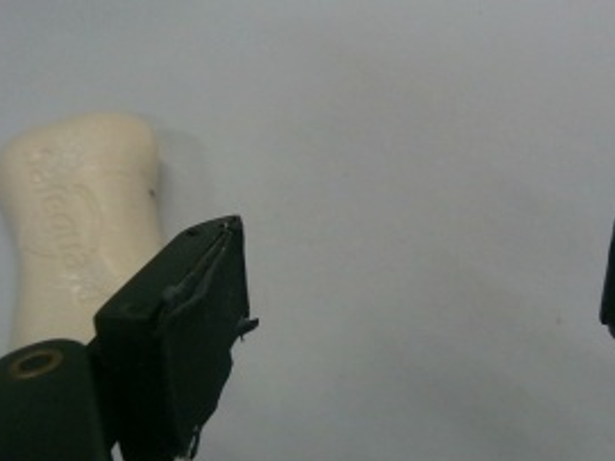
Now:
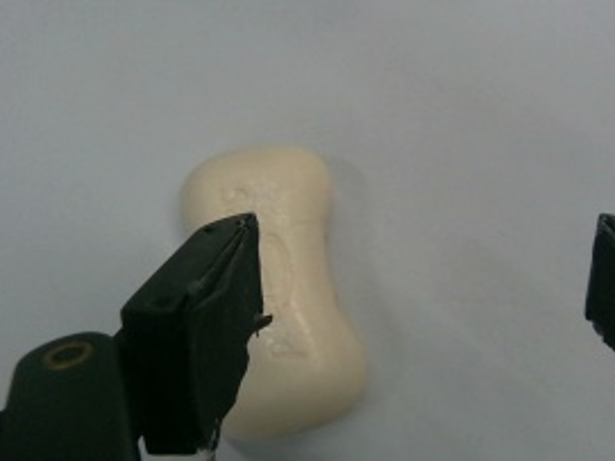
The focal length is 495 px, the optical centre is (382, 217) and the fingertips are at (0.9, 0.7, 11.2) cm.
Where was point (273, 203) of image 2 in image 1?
[81, 156]
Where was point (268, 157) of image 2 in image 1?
[79, 118]
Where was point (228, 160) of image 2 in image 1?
[35, 126]
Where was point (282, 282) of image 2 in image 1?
[90, 229]
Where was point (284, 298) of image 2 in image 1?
[93, 245]
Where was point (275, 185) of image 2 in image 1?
[84, 139]
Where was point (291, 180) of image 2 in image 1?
[103, 135]
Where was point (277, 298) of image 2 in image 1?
[85, 245]
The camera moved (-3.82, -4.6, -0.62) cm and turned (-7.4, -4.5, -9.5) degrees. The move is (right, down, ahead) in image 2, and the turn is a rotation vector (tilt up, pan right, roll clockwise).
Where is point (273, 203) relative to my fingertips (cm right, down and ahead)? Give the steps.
In image 1: (81, 156)
Lens distortion: small
Corrected for the turn = (81, 156) rotated by (7.4, 4.5, 9.5) degrees = (143, 48)
Shift in y = 48 − 203 = -155 px
Pixels from centre = 48 − 217 = -169 px
Depth = (focal length × move down − pixels from centre × move ahead) ÷ shift = (495 × (-4.6) − (-169) × (-0.62)) ÷ (-155) = (-2277 − 104.78) ÷ (-155) = -2381.78 ÷ (-155) = 15.4 cm
Right of the camera = (x − centre x) × depth ÷ focal length = (273 − 382) × 15.4 ÷ 495 = -3.4 cm
Down from the camera = (y − centre y) × depth ÷ focal length = (203 − 217) × 15.4 ÷ 495 = -0.4 cm
From the fingertips = (right, down, depth) − fingertips = (-3.4, -0.4, 15.4) − (0.9, 0.7, 11.2) = (-4.3, -1.1, 4.2) cm
Between the fingers? no
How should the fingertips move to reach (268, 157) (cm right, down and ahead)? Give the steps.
In image 1: (79, 118)
Lens distortion: small
Corrected for the turn = (79, 118) rotated by (7.4, 4.5, 9.5) degrees = (144, 9)
Shift in y = 9 − 157 = -148 px
Pixels from centre = 9 − 217 = -208 px
Depth = (focal length × move down − pixels from centre × move ahead) ÷ shift = (495 × (-4.6) − (-208) × (-0.62)) ÷ (-148) = (-2277 − 128.96) ÷ (-148) = -2405.96 ÷ (-148) = 16.3 cm
Right of the camera = (x − centre x) × depth ÷ focal length = (268 − 382) × 16.3 ÷ 495 = -3.8 cm
Down from the camera = (y − centre y) × depth ÷ focal length = (157 − 217) × 16.3 ÷ 495 = -2.0 cm
From the fingertips = (right, down, depth) − fingertips = (-3.8, -2.0, 16.3) − (0.9, 0.7, 11.2) = (-4.7, -2.7, 5.1) cm
Between the fingers? no
